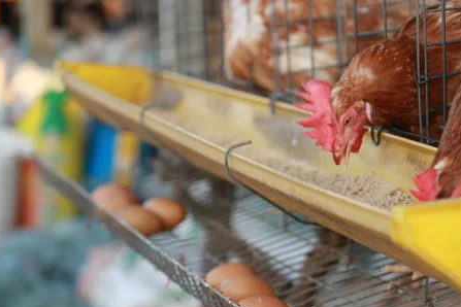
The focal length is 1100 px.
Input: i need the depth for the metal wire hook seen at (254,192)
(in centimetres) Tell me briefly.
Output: From the lens, the metal wire hook seen at (254,192) is about 119.5 cm away.
